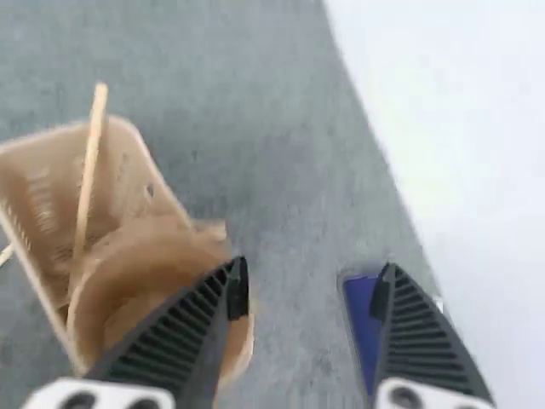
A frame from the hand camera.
<question>Identify whichever of pixel 123,205 and the basket at 128,169 lies farther from the camera.
(1) pixel 123,205
(2) the basket at 128,169</question>
<answer>1</answer>
<question>Identify whichever of pixel 191,191 and pixel 399,290 lies farther from the camera.
(1) pixel 191,191
(2) pixel 399,290</question>
<answer>1</answer>
<question>Identify whichever of pixel 160,17 and pixel 333,57 lies farther from the camera.
(1) pixel 160,17
(2) pixel 333,57</question>
<answer>2</answer>
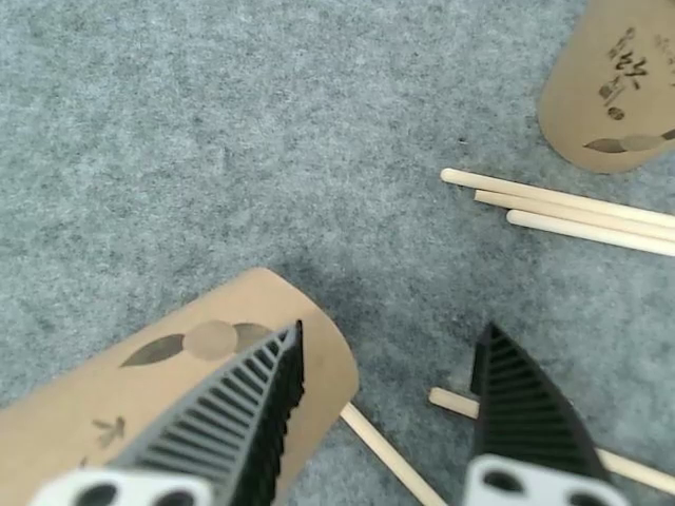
<question>Identify whichever of pixel 227,339 and pixel 494,454 lies farther from the camera.
(1) pixel 227,339
(2) pixel 494,454</question>
<answer>1</answer>
<question>Identify whichever of the upright cup at 617,85 and pixel 531,378 lies farther from the camera.
(1) the upright cup at 617,85
(2) pixel 531,378</question>
<answer>1</answer>
<question>Identify whichever of pixel 482,357 and pixel 98,303 lies farther from the camera.
(1) pixel 98,303
(2) pixel 482,357</question>
<answer>1</answer>
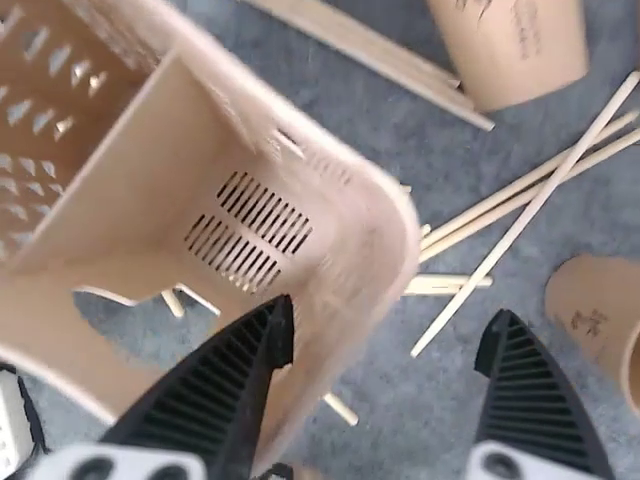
<question>Identify whichever of pixel 423,94 and the paper cup at 509,44 lies farther from the camera.
(1) the paper cup at 509,44
(2) pixel 423,94</question>
<answer>2</answer>
<question>Identify whichever of pixel 20,72 and pixel 476,49 lies farther from the camera.
(1) pixel 476,49
(2) pixel 20,72</question>
<answer>1</answer>
<question>Identify whichever of pixel 520,344 and pixel 402,128 lies farther from the camera.
(1) pixel 520,344
(2) pixel 402,128</question>
<answer>2</answer>
